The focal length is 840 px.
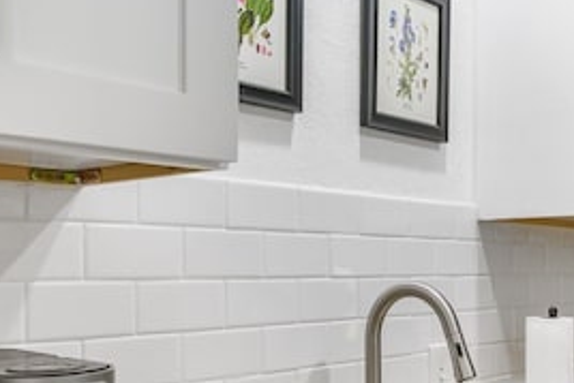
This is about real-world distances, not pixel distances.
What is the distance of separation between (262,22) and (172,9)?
0.52 metres

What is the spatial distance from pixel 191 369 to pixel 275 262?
24 cm

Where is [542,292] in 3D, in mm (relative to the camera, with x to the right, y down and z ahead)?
(662, 259, 2096)

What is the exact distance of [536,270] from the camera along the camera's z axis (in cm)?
208

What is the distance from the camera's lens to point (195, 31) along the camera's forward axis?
0.98m

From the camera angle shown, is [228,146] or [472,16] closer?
[228,146]

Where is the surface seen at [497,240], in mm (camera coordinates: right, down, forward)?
(504, 116, 1955)

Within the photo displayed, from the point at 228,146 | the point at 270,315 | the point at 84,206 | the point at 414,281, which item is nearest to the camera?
the point at 228,146

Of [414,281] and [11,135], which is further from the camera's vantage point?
[414,281]

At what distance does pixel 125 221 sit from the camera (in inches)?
49.5

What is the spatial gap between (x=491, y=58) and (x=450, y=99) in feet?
0.48

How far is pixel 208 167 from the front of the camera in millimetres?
1001

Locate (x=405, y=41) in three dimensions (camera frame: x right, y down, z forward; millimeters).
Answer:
(247, -308, 1740)

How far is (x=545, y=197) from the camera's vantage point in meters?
1.78

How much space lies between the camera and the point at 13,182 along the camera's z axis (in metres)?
1.15

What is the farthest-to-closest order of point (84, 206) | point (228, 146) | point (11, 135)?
point (84, 206)
point (228, 146)
point (11, 135)

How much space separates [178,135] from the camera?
0.96 metres

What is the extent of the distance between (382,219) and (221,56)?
74 centimetres

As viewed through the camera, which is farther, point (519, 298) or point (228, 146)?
point (519, 298)

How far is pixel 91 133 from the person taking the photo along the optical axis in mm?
879

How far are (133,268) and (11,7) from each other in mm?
520

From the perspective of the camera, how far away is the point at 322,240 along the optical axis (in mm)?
1539

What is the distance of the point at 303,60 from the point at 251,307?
18.0 inches
